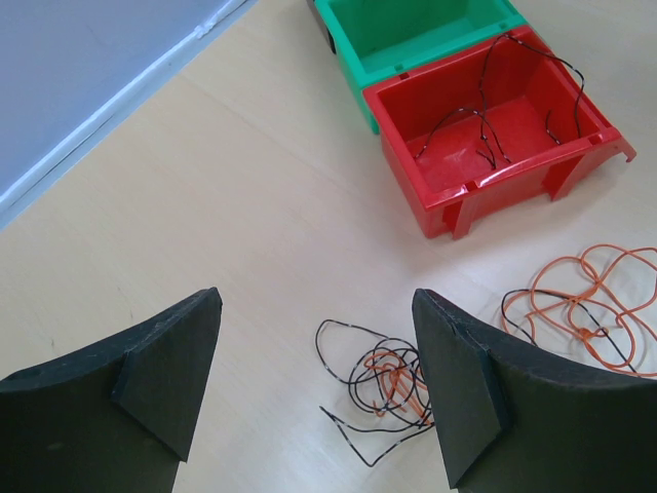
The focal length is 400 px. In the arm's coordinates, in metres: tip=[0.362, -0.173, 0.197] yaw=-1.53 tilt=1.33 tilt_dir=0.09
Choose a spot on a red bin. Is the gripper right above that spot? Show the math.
Red bin: pixel (452, 200)
Where the gripper would land: (370, 369)
Error right in the picture ≈ 0.068 m
Error up in the picture ≈ 0.096 m
Picture right, in the arm's axes = (cos(yaw), sin(yaw)) = (cos(-1.53), sin(-1.53)) = (0.041, -0.999)
Picture up, in the arm's axes = (-sin(yaw), cos(yaw)) = (0.999, 0.041)
Move = error right × picture right + error up × picture up = 0.068 × (0.041, -0.999) + 0.096 × (0.999, 0.041) = (0.099, -0.064) m
New position = tip + move = (0.362, -0.173) + (0.099, -0.064) = (0.461, -0.237) m
Length of the move = √(0.099² + (-0.064)²) = 0.118 m
Lined up (within 0.02 m)? 0.118 ≥ 0.02, so no
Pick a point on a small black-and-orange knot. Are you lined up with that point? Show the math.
Small black-and-orange knot: pixel (395, 385)
Where the gripper would land: (370, 369)
Error right in the picture ≈ 0.019 m
Error up in the picture ≈ -0.012 m
Picture right, in the arm's axes = (cos(yaw), sin(yaw)) = (cos(-1.53), sin(-1.53)) = (0.041, -0.999)
Picture up, in the arm's axes = (-sin(yaw), cos(yaw)) = (0.999, 0.041)
Move = error right × picture right + error up × picture up = 0.019 × (0.041, -0.999) + (-0.012) × (0.999, 0.041) = (-0.011, -0.019) m
New position = tip + move = (0.362, -0.173) + (-0.011, -0.019) = (0.351, -0.192) m
Length of the move = √((-0.011)² + (-0.019)²) = 0.022 m
Lined up (within 0.02 m)? 0.022 ≥ 0.02, so no
